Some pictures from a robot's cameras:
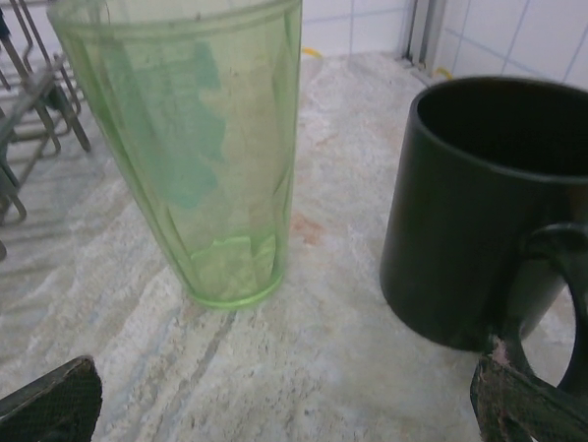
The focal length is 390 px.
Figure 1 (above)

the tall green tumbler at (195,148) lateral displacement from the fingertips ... left: 1.2 inches
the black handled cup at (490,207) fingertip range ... 3.4 inches
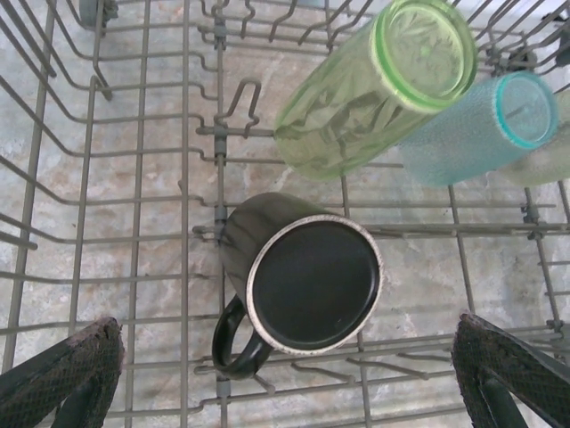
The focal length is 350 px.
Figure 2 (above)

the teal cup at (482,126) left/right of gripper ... right
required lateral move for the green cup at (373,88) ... right
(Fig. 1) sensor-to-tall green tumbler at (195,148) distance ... 5.0 inches
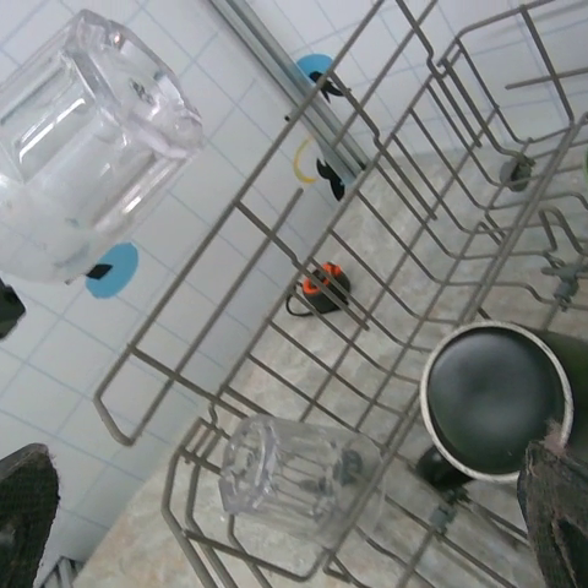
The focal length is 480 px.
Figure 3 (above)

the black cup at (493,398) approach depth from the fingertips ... 4.8 inches
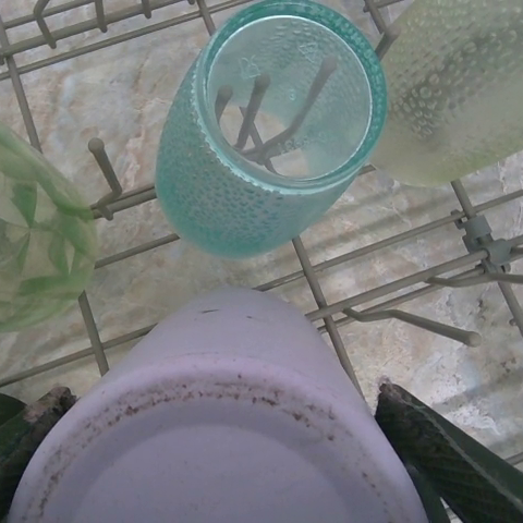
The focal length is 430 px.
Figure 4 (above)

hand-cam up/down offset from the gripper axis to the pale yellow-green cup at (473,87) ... up: 2.4 inches
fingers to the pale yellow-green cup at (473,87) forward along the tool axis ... 3.3 inches
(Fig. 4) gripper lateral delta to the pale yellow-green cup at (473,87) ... right: 3.3 inches
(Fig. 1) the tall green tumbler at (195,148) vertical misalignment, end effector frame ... up: 1.7 inches
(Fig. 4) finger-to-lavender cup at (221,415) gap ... 1.1 inches
